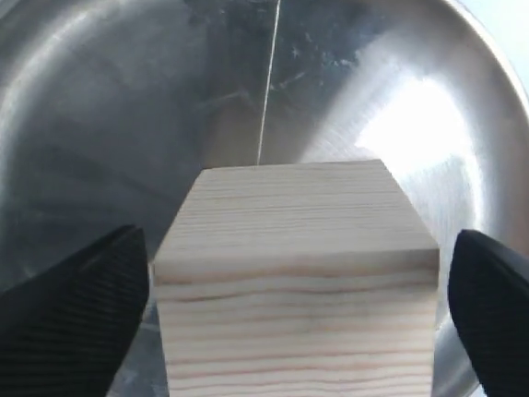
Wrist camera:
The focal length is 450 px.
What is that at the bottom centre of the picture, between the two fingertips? A pale wooden block.
How far is the spot located at (111,92) laterally from where the fingertips are? A rough figure will do. Tell me briefly. 3 in left, approximately.
After going 2 in forward, am I still short of the spot located at (111,92)? Yes.
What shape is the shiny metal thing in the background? It looks round, with a curved rim.
camera to the cube located at (295,277) distance pls
A rough figure will do. Tell me briefly. The depth is 4 in.
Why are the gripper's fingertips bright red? They aren't red; they're black.
